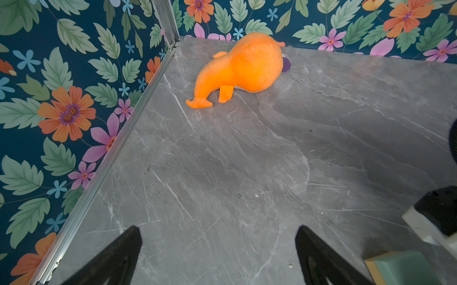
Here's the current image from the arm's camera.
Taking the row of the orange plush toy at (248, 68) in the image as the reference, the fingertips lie below it.
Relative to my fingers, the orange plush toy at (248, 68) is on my right.
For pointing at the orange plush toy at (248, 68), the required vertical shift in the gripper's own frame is up.
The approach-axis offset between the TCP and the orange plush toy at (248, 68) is 28.8 centimeters.
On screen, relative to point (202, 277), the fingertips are higher.
